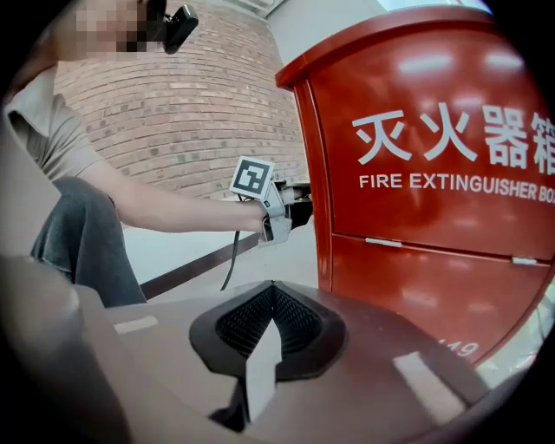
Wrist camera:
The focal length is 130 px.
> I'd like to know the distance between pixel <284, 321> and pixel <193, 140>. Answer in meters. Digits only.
0.843
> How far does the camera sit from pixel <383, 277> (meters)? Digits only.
0.115
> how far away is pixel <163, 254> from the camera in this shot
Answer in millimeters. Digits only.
526
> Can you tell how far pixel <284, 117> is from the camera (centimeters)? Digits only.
98.7
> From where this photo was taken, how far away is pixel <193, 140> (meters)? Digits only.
0.591
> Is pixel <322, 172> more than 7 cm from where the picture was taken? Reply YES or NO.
YES
